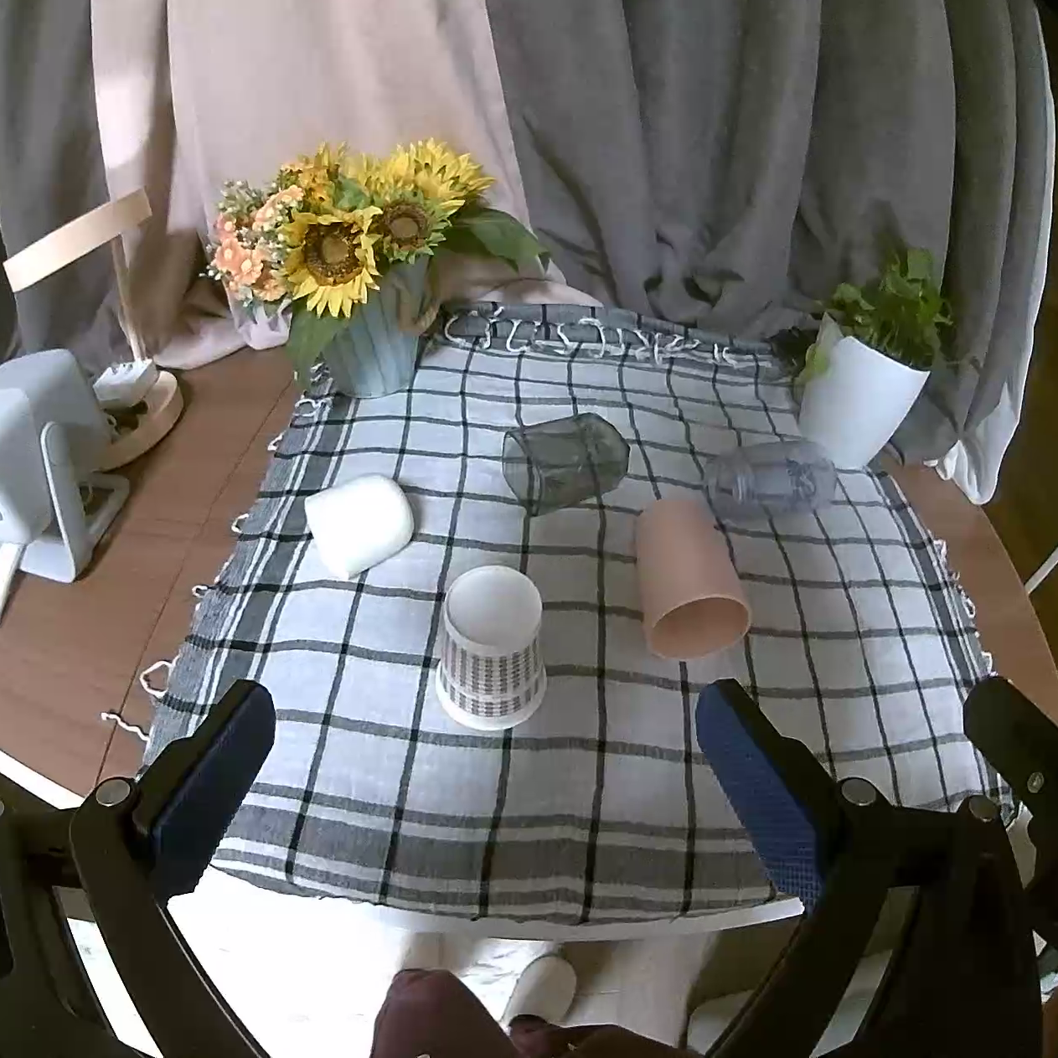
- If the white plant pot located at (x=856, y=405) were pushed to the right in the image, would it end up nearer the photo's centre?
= no
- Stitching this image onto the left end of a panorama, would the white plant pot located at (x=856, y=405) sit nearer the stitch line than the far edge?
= yes
